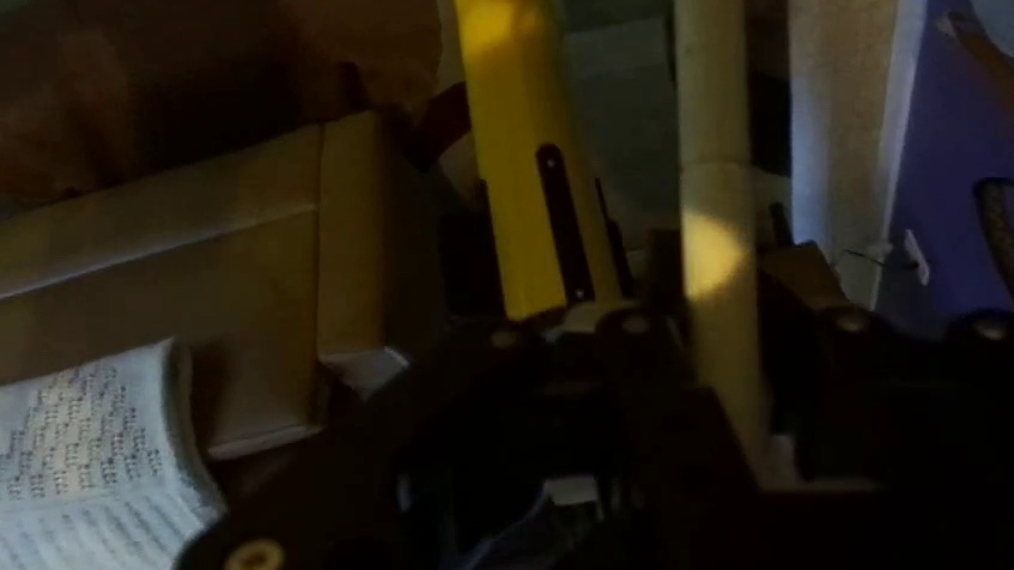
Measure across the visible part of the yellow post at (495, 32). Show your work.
Actual span: about 5.8 cm
Edge pixels: (460, 39), (553, 21)
Span in pixels = sqrt((553 - 460)^2 + (39 - 21)^2) = 95 px
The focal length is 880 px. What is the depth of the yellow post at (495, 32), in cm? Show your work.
Depth = focal length * actual span / span in pixels = 880 * 5.8 / 95 = 53.7 cm
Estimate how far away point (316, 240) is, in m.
1.456
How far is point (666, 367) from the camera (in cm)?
11.5
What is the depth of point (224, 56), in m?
1.612
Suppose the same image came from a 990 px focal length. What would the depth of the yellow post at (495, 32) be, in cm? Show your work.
Depth = focal length * actual span / span in pixels = 990 * 5.8 / 95 = 60.4 cm
